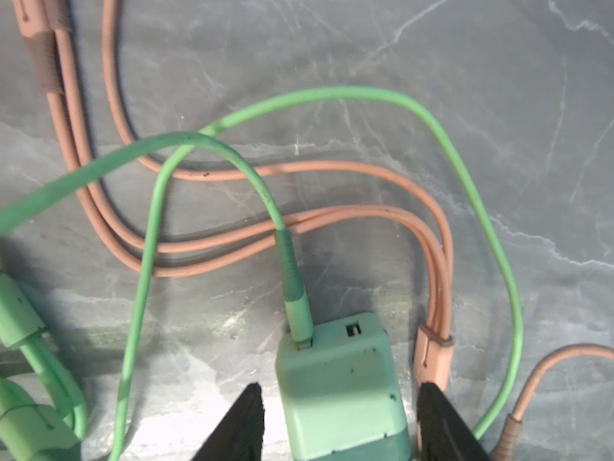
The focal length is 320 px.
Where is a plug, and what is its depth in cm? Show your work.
Position in the image: (340, 395)
Endpoints: (285, 414), (399, 389)
Size in pixels = sqrt((399 - 285)**2 + (414 - 389)**2) = 117 px
Actual size ~ 3.5 cm
Depth = focal length * actual size / size in pixels = 320 * 3.5 / 117 = 9.6 cm
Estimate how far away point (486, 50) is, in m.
0.13
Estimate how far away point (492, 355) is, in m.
0.14
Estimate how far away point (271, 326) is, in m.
0.13
